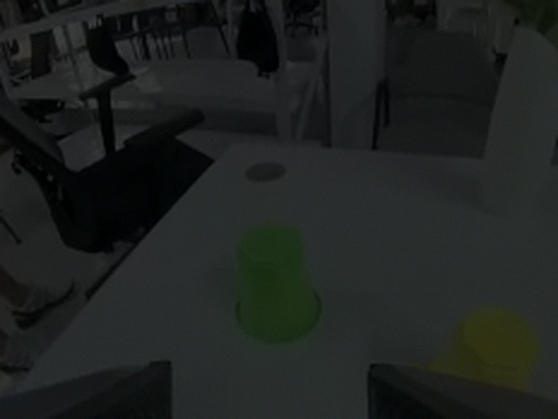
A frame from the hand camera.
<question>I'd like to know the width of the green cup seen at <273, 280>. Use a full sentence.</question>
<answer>The green cup seen at <273, 280> measures 5.9 centimetres across.</answer>
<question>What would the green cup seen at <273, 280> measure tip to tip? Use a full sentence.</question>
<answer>The physical length of the green cup seen at <273, 280> comes to roughly 9.7 centimetres.</answer>
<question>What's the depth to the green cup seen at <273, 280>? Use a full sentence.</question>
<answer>The depth at the green cup seen at <273, 280> is 25.8 centimetres.</answer>
